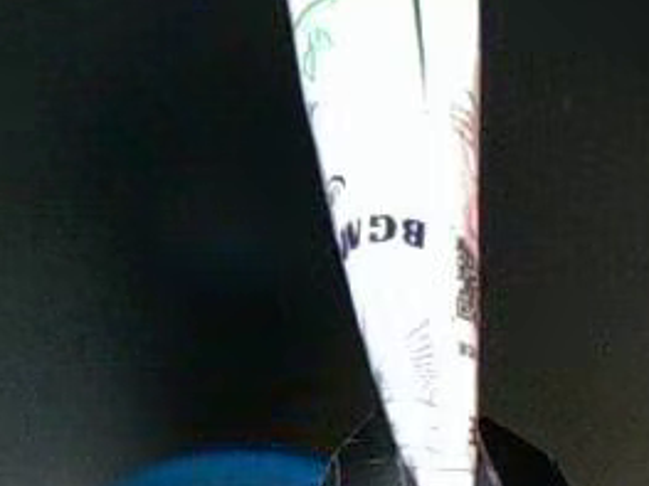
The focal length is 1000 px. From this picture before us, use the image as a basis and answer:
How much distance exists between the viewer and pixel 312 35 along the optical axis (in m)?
0.105

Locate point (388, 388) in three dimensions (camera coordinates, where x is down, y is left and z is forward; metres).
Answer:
(0.013, -0.006, 0.091)

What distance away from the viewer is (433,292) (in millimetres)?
91

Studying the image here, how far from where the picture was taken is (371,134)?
98 mm

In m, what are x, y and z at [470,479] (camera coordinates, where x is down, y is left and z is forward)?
(0.021, -0.013, 0.088)

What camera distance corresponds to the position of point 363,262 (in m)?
0.094

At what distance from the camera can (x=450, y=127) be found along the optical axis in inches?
3.87

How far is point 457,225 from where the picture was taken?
9.4 cm

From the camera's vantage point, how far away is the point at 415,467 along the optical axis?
8.8 cm

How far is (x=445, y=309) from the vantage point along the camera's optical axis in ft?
0.296

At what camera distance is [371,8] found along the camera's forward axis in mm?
103
